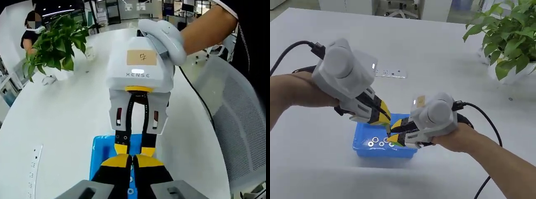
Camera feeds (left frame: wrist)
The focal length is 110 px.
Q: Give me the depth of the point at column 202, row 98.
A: 380 millimeters.
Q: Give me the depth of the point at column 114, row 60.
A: 96 millimeters.
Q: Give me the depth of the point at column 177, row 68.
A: 510 millimeters.
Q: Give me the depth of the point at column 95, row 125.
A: 326 millimeters.
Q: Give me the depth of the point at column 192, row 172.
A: 201 millimeters.
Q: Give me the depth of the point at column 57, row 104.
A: 416 millimeters.
